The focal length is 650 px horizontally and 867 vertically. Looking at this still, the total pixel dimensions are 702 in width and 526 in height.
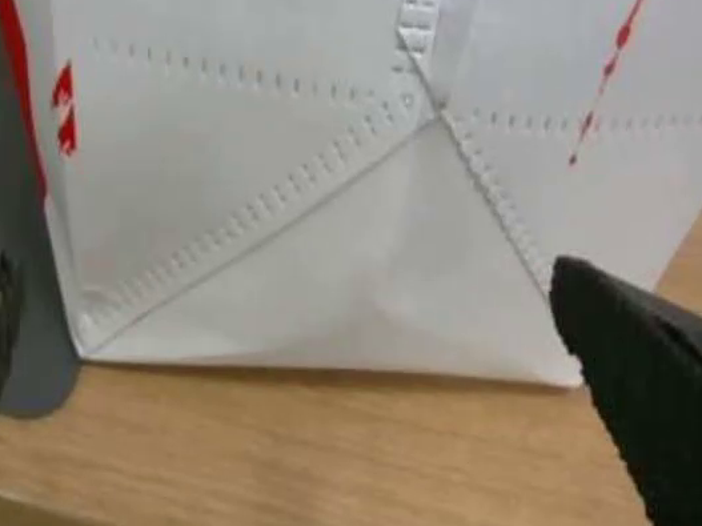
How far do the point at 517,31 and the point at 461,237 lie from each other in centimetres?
5.1

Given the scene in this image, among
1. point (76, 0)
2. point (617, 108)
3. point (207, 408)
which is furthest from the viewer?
point (207, 408)

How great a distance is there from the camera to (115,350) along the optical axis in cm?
22.1

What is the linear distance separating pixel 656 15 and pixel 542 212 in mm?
49

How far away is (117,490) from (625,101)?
17.5 centimetres

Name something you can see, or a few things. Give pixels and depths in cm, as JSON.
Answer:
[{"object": "takeout bag", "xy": [352, 69], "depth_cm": 17.4}]

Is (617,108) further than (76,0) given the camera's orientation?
Yes

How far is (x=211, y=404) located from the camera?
22.9 centimetres

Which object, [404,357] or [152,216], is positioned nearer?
[152,216]

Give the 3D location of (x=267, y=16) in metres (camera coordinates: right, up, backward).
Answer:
(-0.022, 0.047, -0.165)

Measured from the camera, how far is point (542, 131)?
0.191m

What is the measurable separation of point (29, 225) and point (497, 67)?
195mm

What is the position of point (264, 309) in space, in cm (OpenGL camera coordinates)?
(-2.9, -1.2, -21.3)

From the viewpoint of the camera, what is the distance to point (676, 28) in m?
0.183

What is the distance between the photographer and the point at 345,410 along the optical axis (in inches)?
9.45

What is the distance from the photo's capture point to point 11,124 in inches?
11.36

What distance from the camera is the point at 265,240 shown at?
0.199 m

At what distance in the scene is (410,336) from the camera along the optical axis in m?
0.227
